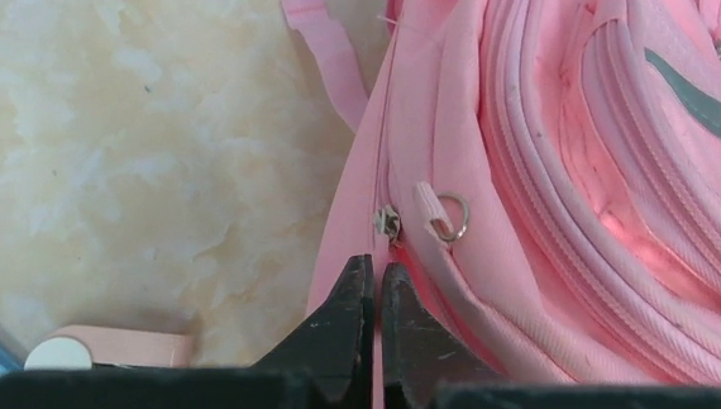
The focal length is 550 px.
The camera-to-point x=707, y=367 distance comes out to 128 millimeters.
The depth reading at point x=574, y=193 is 140 millimeters.
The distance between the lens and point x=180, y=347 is 257 millimeters.
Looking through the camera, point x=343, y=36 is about 333 millimeters away.
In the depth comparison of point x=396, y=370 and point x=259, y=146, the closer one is point x=396, y=370.
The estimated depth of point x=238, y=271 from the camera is 292 millimeters.
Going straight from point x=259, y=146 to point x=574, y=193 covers 204 millimeters.
